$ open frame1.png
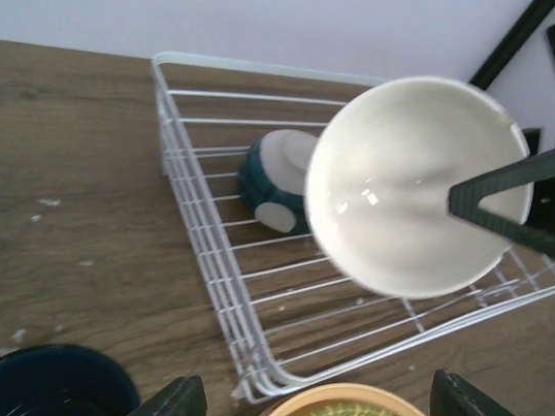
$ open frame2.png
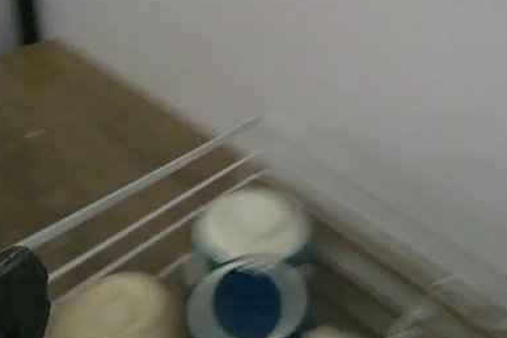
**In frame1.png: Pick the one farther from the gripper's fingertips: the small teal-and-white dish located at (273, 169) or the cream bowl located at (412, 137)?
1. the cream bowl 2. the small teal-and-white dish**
2.

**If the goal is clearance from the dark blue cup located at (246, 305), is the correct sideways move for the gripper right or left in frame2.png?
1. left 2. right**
2.

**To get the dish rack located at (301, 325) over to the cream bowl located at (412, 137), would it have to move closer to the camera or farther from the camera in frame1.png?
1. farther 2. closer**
2.

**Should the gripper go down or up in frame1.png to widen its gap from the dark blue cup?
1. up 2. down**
1.

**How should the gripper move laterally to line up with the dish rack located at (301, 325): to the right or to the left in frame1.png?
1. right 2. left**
2.

